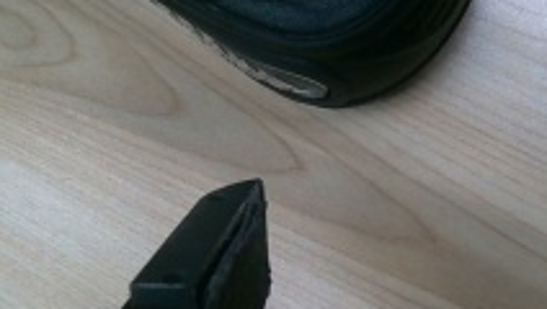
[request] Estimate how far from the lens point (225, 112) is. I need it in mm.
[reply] 159
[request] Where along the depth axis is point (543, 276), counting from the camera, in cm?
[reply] 13
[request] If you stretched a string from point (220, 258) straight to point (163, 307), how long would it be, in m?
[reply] 0.01
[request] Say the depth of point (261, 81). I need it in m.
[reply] 0.15
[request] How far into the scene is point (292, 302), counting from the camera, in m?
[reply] 0.15
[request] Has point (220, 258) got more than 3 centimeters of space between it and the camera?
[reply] Yes
